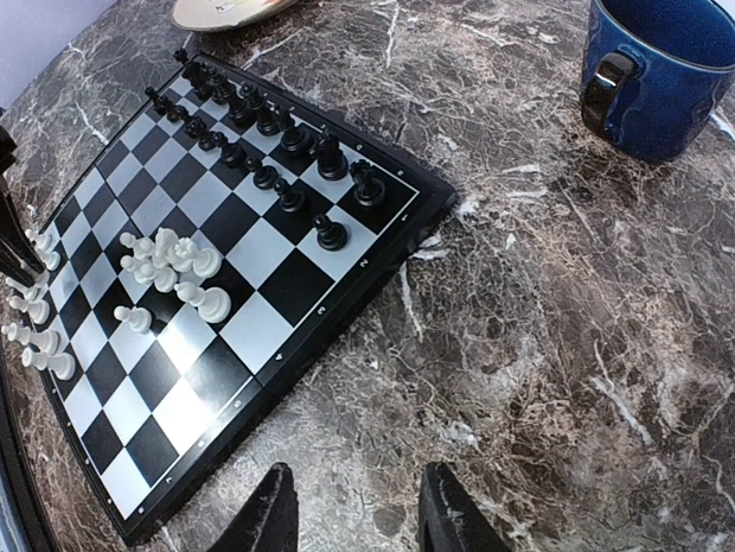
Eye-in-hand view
[INFO] which farther the spot at pixel (563, 363) vs the spot at pixel (57, 379): spot at pixel (57, 379)
[INFO] straight-line distance the spot at pixel (90, 284) to the spot at pixel (563, 363) (inches): 12.0
[INFO] the spot at pixel (191, 508) distance from viewpoint (inches): 7.6
[INFO] depth to the spot at pixel (210, 388) (inches): 7.8
[INFO] Euclidean the spot at pixel (223, 167)–the spot at pixel (210, 388) (inches): 5.5
